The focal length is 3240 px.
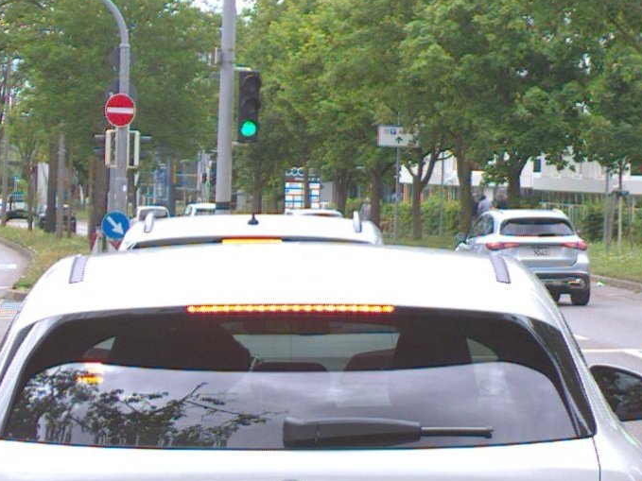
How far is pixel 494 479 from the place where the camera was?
255 inches

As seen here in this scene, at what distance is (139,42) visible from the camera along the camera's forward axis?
65171mm

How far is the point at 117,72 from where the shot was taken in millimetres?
64826

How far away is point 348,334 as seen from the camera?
6799mm

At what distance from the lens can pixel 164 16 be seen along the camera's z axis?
216ft

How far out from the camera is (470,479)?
6487mm

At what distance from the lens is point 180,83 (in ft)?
213
